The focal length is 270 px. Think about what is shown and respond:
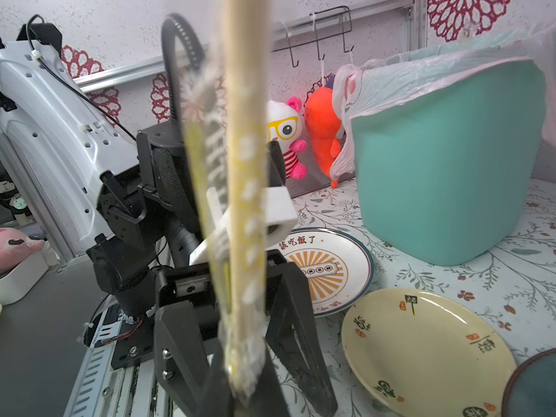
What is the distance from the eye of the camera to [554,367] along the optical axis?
0.267 meters

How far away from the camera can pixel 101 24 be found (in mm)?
512

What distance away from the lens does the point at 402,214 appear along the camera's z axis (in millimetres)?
423

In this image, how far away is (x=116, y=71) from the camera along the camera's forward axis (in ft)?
1.743

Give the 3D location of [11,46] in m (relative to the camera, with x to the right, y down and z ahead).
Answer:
(-0.304, -0.173, 0.257)

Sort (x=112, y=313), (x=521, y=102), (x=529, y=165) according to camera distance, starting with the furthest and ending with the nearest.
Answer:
(x=112, y=313), (x=529, y=165), (x=521, y=102)

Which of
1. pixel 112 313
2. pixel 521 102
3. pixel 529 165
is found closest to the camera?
pixel 521 102

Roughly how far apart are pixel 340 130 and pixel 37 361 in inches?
28.76

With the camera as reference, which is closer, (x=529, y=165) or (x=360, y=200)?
(x=529, y=165)

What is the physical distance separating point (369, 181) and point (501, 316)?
217 mm

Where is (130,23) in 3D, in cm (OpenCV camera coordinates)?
(-32.4, -37.7, 52.9)

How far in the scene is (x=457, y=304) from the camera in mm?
343

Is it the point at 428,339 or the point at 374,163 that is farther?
the point at 374,163

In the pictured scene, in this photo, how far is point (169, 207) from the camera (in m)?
0.204

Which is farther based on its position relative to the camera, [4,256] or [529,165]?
[4,256]

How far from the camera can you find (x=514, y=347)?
1.026 feet

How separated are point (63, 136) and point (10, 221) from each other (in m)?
1.055

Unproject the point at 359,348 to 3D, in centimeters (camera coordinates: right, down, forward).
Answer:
(9.0, 15.0, 32.4)

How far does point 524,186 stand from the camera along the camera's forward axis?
415mm

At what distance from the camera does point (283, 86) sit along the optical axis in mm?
659

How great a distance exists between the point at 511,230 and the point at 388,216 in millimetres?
172

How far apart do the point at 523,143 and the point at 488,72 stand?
0.373 feet

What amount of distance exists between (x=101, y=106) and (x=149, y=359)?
20.63 inches
